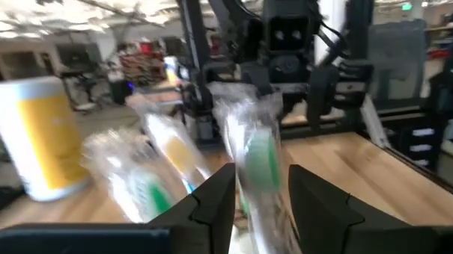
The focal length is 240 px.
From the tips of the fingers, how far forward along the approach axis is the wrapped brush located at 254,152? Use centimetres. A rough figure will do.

Still 1 cm.

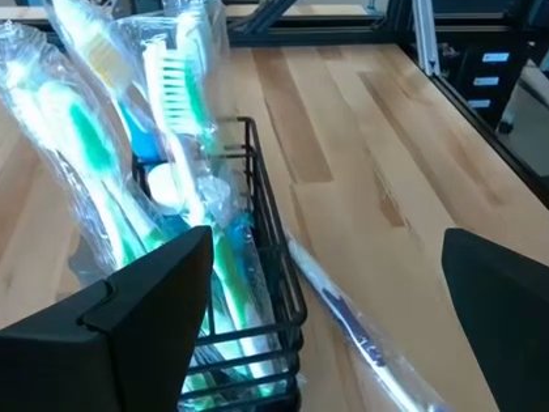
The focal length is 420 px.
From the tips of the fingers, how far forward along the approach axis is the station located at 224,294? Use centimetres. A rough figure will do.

Still 6 cm.

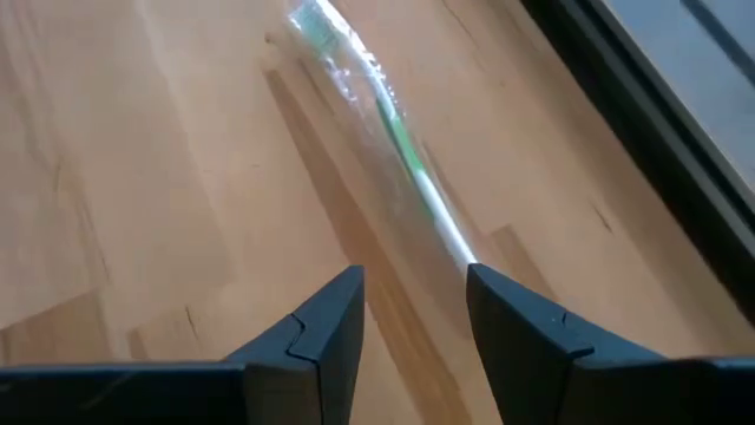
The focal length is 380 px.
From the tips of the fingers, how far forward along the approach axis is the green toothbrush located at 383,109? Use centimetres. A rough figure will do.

Still 8 cm.

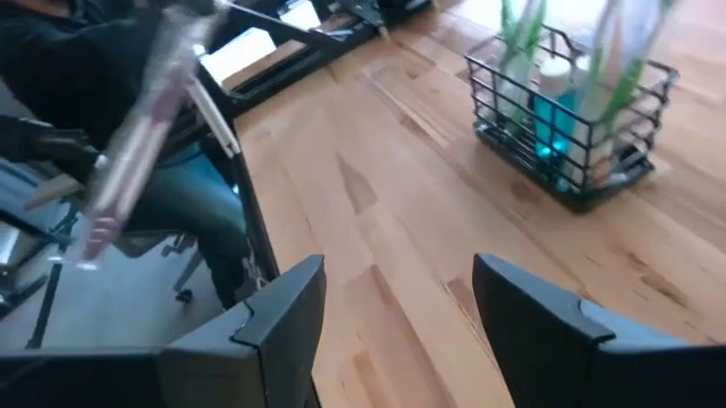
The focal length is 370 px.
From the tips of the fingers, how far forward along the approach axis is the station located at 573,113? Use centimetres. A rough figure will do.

Still 17 cm.

